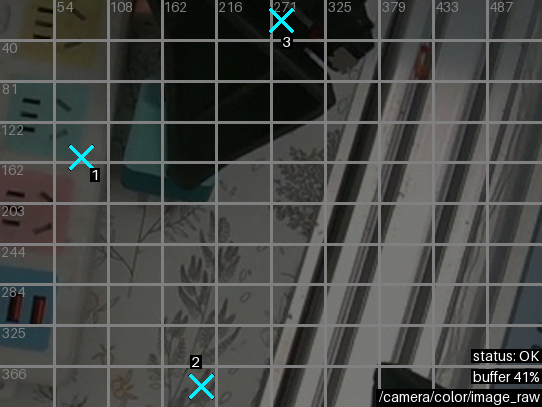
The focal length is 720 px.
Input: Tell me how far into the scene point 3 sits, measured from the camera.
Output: 23.2 centimetres
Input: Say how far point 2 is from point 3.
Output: 17.4 centimetres
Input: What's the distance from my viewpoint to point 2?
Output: 32.8 centimetres
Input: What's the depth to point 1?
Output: 30.6 centimetres
